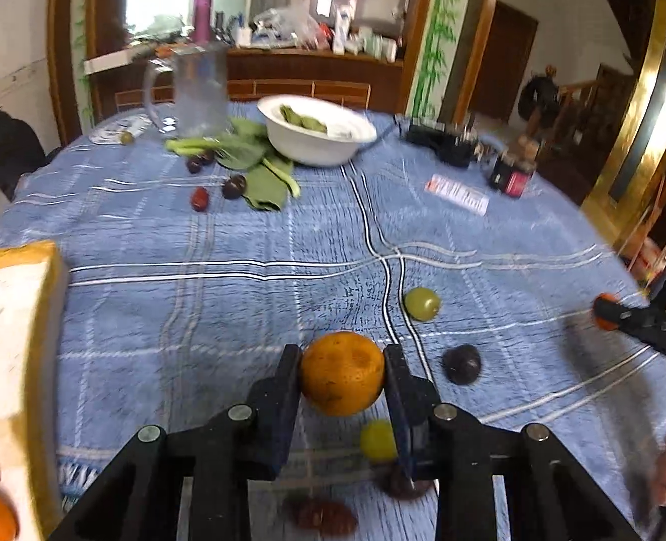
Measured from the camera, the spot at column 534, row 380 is 18.6 cm away.
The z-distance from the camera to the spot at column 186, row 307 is 19.7 cm.
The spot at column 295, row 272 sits 23.4 cm from the camera.
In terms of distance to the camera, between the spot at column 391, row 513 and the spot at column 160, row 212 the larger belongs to the spot at column 160, row 212.
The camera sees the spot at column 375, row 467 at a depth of 14.2 cm.
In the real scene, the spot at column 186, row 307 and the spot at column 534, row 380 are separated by 26.0 cm, point to point.
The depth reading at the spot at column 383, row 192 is 33.9 cm.
